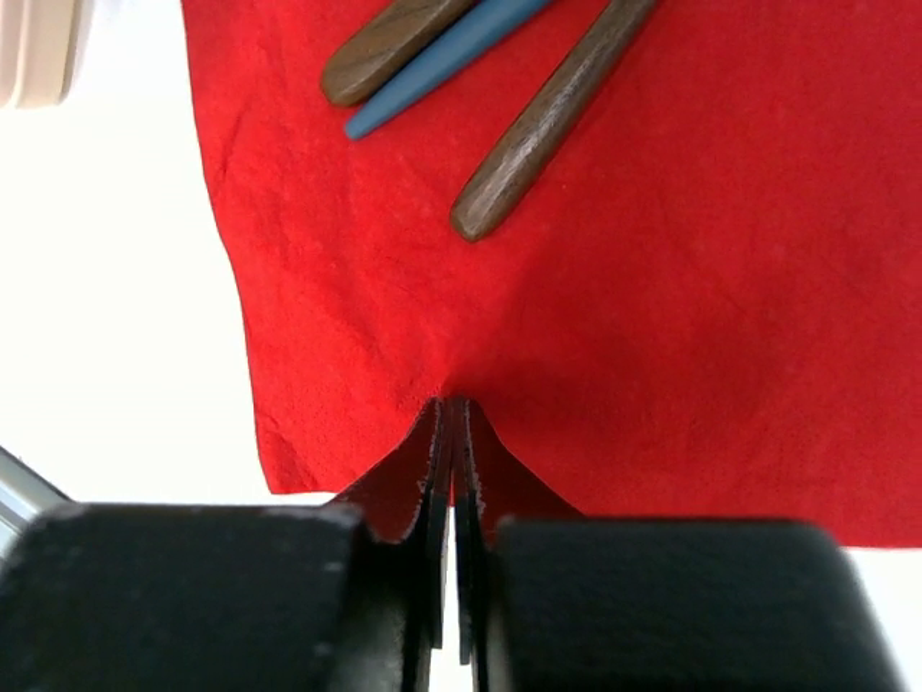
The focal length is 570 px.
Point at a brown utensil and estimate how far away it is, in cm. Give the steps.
Location: (539, 130)
Edge pixels: (533, 98), (570, 127)
Size in the image = √((570 - 533)² + (127 - 98)²) = 47 px
Real size ≈ 1.0 cm
Distance = focal length × real size / size in the image = 570 × 1.0 / 47 = 12.1 cm
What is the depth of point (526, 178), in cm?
12.6
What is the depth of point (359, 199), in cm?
14.5
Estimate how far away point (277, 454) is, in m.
0.177
